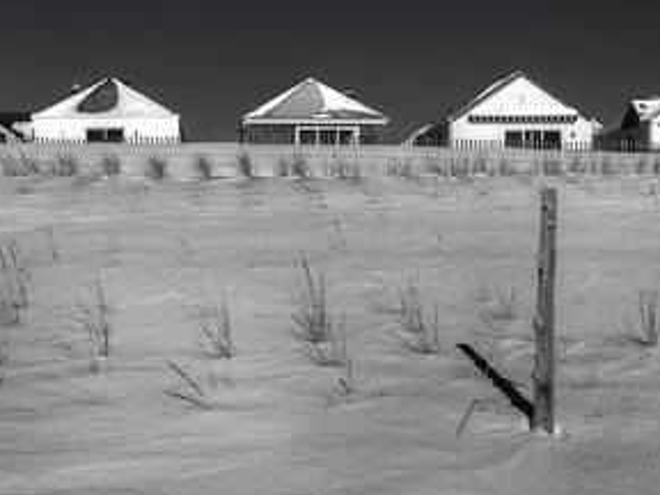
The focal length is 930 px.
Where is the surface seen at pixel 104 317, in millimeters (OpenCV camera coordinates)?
(-1670, 520, 6762)

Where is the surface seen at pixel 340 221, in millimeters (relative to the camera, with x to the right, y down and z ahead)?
(108, -311, 11034)

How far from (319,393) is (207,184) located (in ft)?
30.3

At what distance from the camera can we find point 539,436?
15.9 ft

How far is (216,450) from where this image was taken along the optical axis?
4.55 metres

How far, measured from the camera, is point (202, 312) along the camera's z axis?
23.1 ft

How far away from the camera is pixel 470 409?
17.1 ft

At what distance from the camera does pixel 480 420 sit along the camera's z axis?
16.6 feet

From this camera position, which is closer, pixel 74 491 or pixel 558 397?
pixel 74 491

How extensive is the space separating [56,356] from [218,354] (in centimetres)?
109

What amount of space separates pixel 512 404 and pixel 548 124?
4991cm

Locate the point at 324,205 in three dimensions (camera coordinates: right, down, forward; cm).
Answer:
(-9, -55, 1216)

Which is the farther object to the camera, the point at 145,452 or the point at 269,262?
the point at 269,262

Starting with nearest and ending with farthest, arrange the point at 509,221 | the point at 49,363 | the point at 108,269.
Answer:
the point at 49,363
the point at 108,269
the point at 509,221

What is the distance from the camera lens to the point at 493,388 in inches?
221

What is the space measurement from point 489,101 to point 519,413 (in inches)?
1945

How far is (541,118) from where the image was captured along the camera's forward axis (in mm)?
53239

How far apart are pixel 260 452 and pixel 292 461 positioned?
187 millimetres

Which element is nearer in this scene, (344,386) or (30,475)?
(30,475)

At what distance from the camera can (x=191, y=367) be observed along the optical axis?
5854mm

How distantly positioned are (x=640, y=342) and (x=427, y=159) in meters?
13.5

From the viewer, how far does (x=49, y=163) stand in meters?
17.1

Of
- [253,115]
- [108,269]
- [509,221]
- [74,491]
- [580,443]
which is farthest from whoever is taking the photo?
[253,115]
